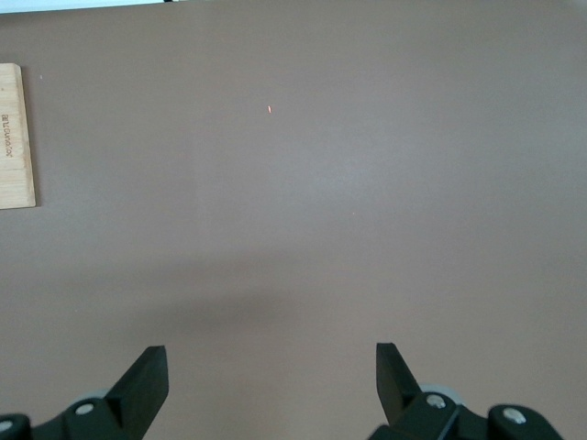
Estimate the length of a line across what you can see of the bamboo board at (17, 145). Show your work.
Actual size: about 24.1 cm
Opposite edges: (17, 65), (17, 207)
Apparent size = 207 - 65 = 142 px
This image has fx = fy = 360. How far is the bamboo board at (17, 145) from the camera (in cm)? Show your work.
Depth = focal length * actual size / apparent size = 360 * 24.1 / 142 = 61.1 cm
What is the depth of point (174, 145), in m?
0.615
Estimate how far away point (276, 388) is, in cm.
63.6
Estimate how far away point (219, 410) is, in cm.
63.5
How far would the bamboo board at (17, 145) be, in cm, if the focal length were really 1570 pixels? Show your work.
Depth = focal length * actual size / apparent size = 1570 * 24.1 / 142 = 266.5 cm
